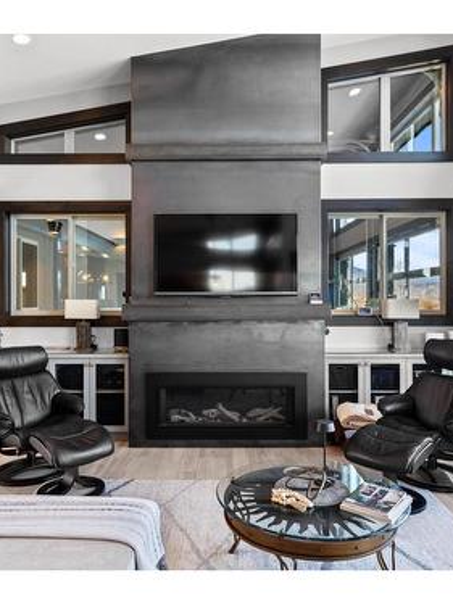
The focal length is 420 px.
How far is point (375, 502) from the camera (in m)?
1.832
